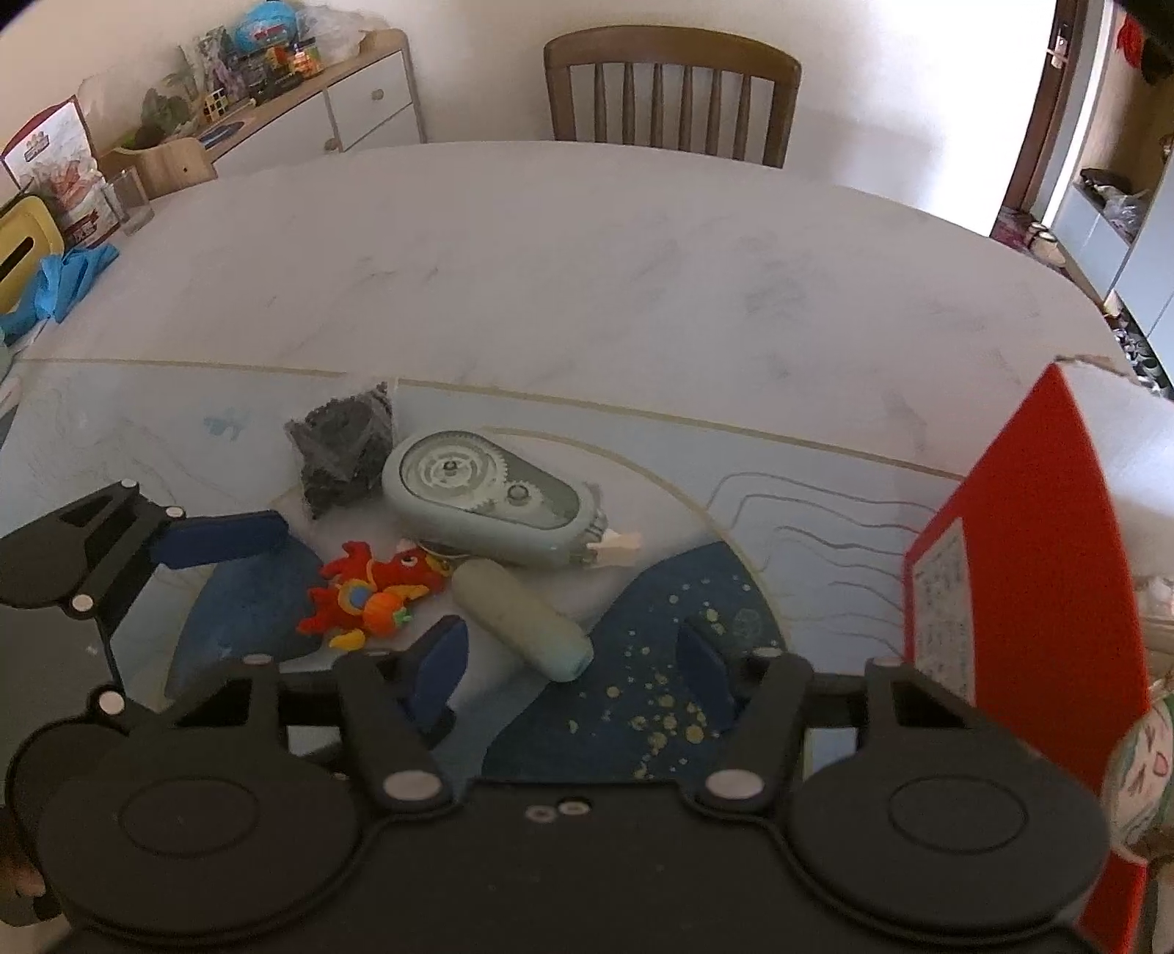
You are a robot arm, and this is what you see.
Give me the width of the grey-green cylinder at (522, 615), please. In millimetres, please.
~19 millimetres
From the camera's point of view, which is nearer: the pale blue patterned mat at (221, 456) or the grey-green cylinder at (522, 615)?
the grey-green cylinder
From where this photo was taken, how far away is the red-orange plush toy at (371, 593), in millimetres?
~179 millimetres
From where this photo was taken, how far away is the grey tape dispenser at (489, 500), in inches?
~7.5 inches
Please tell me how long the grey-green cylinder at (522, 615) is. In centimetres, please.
~5.3 centimetres
